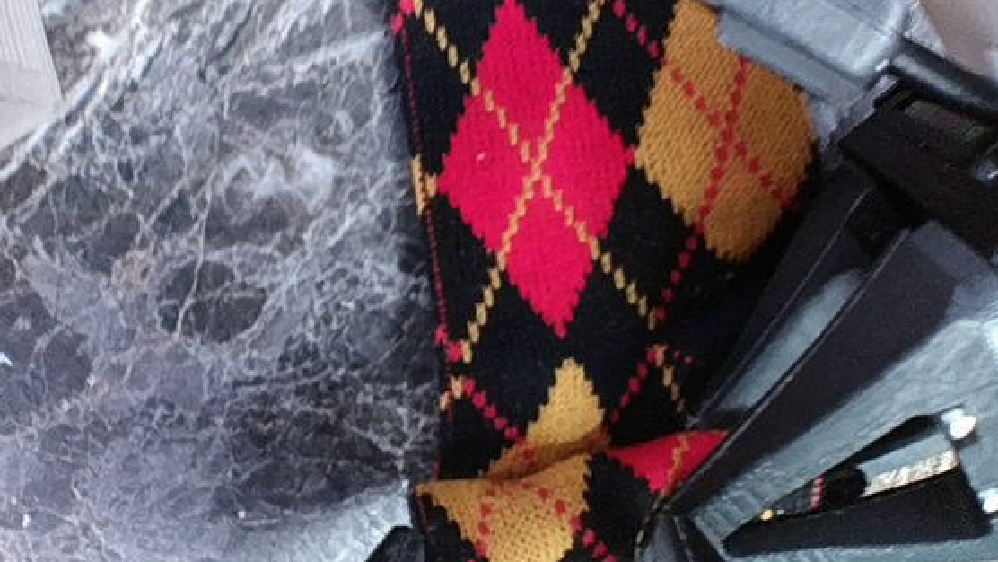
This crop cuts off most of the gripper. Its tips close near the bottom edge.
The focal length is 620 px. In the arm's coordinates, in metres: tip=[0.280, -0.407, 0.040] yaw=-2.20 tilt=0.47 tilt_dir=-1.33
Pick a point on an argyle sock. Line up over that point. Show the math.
Argyle sock: pixel (609, 167)
Spot straight below the gripper: (543, 551)
Gap right in the picture ~ 0.019 m
Gap up in the picture ~ 0.063 m
Picture right, in the arm's axes = (cos(yaw), sin(yaw)) = (cos(-2.20), sin(-2.20)) = (-0.589, -0.808)
Picture up, in the arm's axes = (-sin(yaw), cos(yaw)) = (0.808, -0.589)
Move = gap right * picture right + gap up * picture up = 0.019 * (-0.589, -0.808) + 0.063 * (0.808, -0.589) = (0.040, -0.052) m
New position = tip + move = (0.280, -0.407) + (0.040, -0.052) = (0.320, -0.459) m
Length of the move = sqrt(0.040**2 + (-0.052)**2) = 0.066 m
Already lined up (within 0.02 m)? 0.066 >= 0.02, so no
